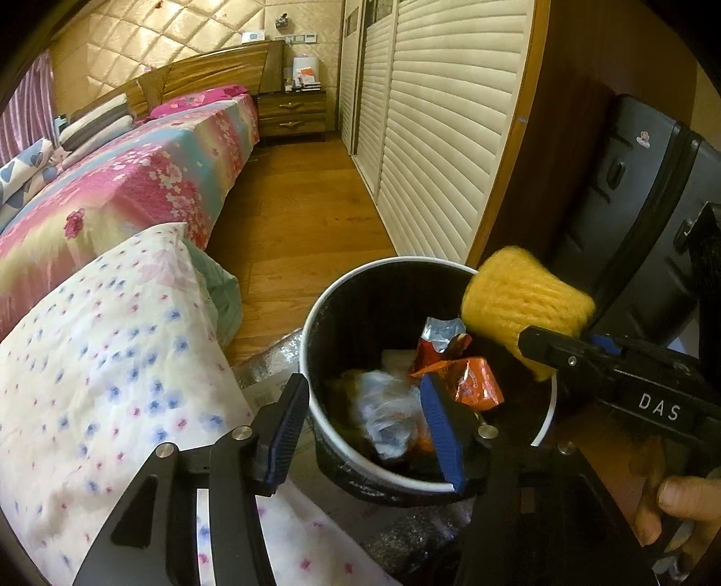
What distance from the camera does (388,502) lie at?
0.178m

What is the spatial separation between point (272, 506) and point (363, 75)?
1554 mm

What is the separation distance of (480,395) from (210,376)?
0.233 metres

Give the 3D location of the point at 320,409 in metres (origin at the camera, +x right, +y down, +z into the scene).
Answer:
(-0.027, 0.063, 0.167)

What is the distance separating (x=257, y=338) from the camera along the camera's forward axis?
78.8cm

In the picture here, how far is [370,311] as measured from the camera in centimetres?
29.1

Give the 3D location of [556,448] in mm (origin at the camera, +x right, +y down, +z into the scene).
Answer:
(56, 41, 61)

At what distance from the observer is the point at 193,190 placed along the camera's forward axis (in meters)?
0.660

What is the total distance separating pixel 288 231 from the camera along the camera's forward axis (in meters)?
1.127

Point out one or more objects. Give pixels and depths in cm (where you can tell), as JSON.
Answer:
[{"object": "wooden floor", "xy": [298, 217]}, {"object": "black trash bin", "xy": [361, 307]}, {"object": "orange-red snack wrapper", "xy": [473, 379], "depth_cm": 26.1}]

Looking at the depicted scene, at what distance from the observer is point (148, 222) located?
449 mm

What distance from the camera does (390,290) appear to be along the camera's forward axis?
0.288 m

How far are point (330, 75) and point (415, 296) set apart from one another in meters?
1.911

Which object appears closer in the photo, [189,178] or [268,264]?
[189,178]

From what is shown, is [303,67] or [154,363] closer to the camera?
[154,363]

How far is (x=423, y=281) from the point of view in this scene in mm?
288

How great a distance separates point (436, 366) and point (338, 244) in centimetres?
88.8

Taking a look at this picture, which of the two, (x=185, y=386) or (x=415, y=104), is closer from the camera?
(x=185, y=386)
